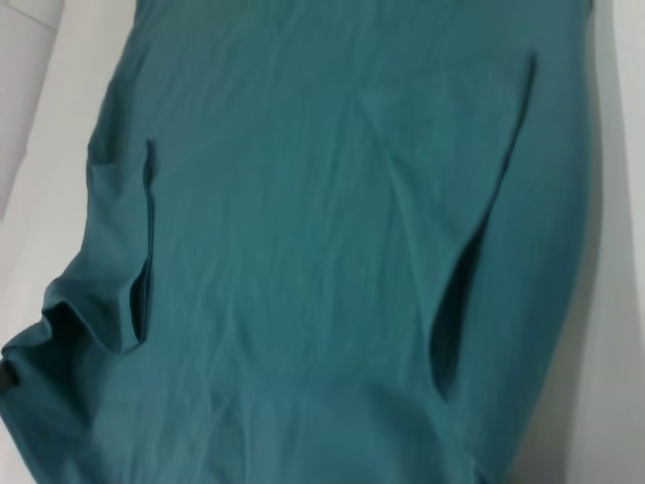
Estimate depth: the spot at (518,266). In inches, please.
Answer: 8.9 inches
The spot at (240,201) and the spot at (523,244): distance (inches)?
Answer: 8.2 inches
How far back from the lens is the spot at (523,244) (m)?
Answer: 0.227 metres
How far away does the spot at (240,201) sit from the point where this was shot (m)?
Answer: 0.388 metres
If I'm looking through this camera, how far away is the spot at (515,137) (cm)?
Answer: 24.7 centimetres
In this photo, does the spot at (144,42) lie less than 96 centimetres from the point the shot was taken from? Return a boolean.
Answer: True
